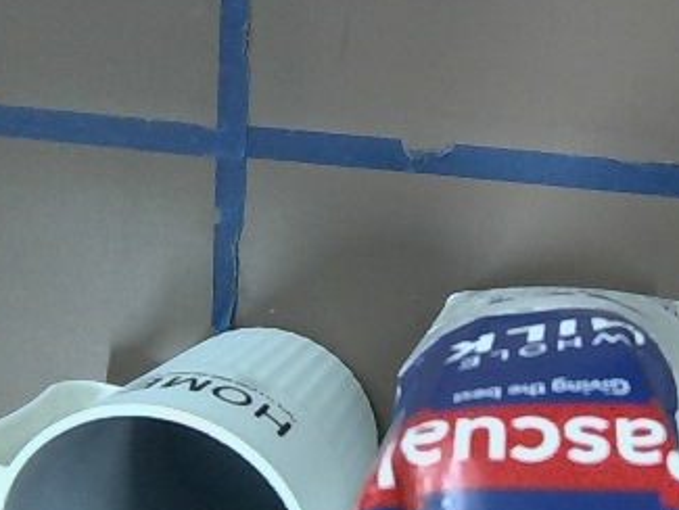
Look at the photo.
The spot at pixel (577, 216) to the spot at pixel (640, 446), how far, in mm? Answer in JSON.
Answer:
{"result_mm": 172}
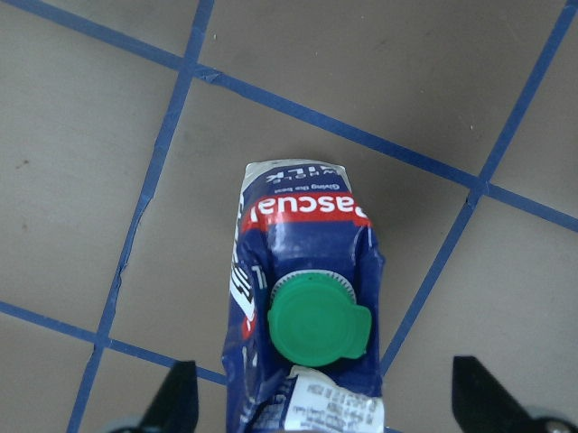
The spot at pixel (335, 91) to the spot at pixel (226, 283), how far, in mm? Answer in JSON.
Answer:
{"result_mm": 176}
